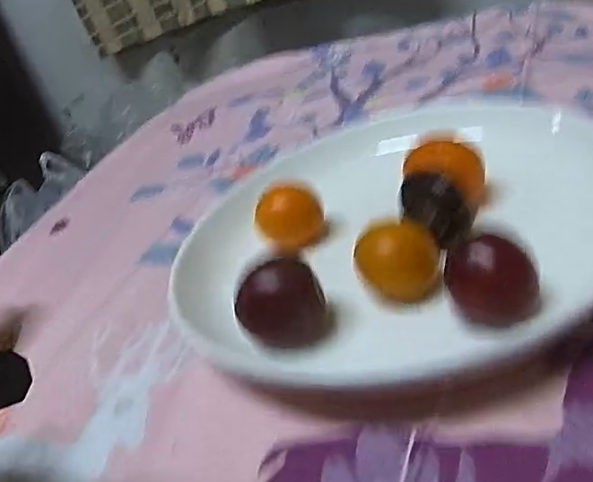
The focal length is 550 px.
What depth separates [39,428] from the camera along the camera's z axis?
28.3 cm

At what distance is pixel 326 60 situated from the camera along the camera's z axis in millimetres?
666

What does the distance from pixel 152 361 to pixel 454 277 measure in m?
0.174

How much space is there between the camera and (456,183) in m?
0.269

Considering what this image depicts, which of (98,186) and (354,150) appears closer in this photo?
(354,150)

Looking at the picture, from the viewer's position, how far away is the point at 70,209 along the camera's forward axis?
577 millimetres

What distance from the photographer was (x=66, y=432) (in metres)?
0.272

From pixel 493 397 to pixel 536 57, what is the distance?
381 millimetres

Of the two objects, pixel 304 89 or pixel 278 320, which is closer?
pixel 278 320

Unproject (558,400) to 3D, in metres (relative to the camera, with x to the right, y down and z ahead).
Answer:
(0.096, 0.054, 0.179)

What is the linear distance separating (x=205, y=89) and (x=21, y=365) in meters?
0.657

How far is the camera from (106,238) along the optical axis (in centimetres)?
46.9

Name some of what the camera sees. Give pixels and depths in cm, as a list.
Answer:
- white oval plate [577, 248]: 23.7 cm

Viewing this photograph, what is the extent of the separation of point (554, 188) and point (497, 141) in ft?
0.207

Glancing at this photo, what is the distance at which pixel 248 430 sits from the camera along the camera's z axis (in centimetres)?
22.4

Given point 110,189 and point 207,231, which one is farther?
point 110,189

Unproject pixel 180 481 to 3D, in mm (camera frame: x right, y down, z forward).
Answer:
(-49, 100, 214)

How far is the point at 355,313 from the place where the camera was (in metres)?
0.256
